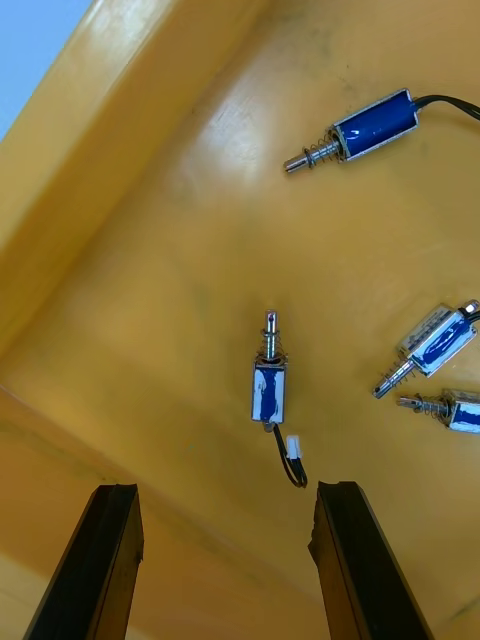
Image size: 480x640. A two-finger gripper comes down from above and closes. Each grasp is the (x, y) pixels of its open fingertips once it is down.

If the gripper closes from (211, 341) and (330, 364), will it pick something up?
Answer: Yes

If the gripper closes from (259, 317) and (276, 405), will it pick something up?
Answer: No

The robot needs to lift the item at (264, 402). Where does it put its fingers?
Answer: [[227, 360], [309, 366]]

